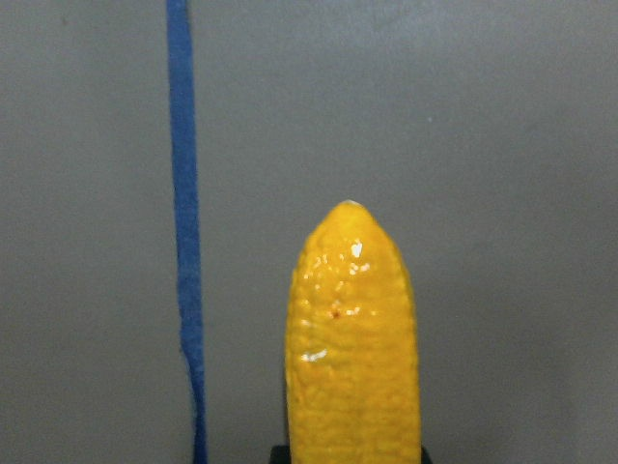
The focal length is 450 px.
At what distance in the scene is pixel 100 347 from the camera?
0.188 m

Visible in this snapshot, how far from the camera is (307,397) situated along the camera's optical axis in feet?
0.403

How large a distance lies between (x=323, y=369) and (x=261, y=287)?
0.067m

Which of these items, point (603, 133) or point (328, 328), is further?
point (603, 133)

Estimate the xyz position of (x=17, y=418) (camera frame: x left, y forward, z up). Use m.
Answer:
(0.126, 0.192, -0.081)

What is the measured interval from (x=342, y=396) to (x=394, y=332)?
0.074ft

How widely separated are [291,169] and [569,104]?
0.360 feet

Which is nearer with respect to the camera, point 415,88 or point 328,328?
point 328,328

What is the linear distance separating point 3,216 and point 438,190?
17.9 centimetres

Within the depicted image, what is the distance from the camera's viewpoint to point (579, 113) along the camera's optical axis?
17.1 centimetres

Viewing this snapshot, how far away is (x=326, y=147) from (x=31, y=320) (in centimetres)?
14.4

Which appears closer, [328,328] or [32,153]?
[328,328]

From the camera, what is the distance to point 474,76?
0.171m

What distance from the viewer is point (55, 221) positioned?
0.604 feet

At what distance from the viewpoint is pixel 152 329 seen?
18.6 cm

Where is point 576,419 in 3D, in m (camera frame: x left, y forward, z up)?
(-0.108, 0.180, -0.076)

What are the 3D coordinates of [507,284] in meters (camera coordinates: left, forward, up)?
(-0.078, 0.177, -0.022)

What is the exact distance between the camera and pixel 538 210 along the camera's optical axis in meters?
0.175

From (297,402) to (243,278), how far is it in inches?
2.69

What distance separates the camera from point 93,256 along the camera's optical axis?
0.606 ft

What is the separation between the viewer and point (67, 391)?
19.0cm
